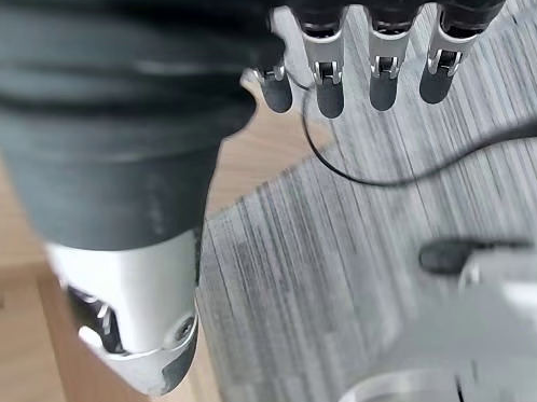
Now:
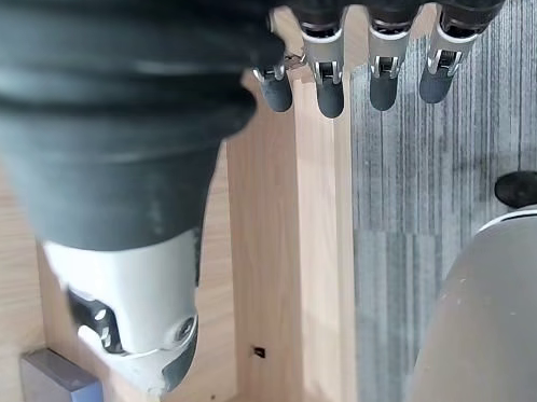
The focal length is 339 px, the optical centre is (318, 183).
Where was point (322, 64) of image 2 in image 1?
on the gripper
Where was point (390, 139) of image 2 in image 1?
[236, 287]
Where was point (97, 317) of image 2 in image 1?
on the gripper
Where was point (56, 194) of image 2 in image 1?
on the gripper
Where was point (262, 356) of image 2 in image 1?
out of view
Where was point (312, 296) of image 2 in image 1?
out of view
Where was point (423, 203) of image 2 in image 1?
[281, 345]
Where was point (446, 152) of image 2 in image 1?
[288, 291]
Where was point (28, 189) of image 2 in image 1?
on the gripper
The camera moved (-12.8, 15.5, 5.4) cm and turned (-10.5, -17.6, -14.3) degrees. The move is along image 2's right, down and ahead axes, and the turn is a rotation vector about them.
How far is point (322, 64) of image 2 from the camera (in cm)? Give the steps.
In image 1: it moves with the camera, so can't triangulate
Depth ≈ 13.9 cm
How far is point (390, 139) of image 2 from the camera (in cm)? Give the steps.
In image 1: (236, 287)
Lens distortion: small
With the camera's turn undone = (236, 287) rotated by (10.5, 17.6, 14.3) degrees = (328, 211)
Shift in y = 211 - 139 = 72 px
Pixels from centre = 211 - 183 = 28 px
Depth = (focal length · move down - pixels from centre · move ahead) / shift = (339 · 15.5 - 28 · 5.4) / 72 = (5254.5 - 151.2) / 72 = 5103.3 / 72 = 70.9 cm
